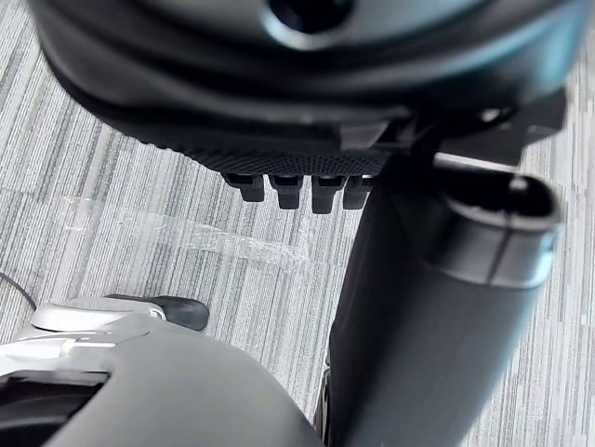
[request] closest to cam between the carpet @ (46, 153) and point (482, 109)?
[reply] point (482, 109)
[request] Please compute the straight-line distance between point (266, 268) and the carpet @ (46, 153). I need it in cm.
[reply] 45.5
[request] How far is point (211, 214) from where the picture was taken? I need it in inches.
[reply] 22.5
